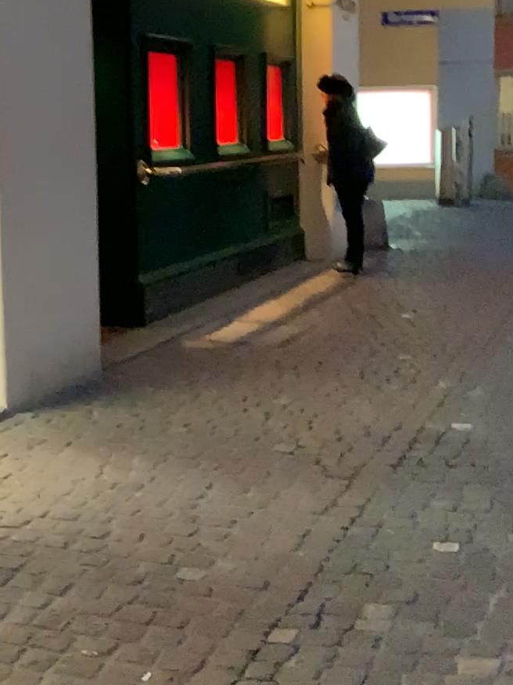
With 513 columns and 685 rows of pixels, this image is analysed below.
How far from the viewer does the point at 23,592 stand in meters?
3.49

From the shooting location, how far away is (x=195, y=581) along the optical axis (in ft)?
11.8

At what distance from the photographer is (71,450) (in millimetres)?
4797

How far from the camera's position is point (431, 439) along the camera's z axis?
491 centimetres

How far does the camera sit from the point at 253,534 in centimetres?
398

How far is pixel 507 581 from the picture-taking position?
3490mm
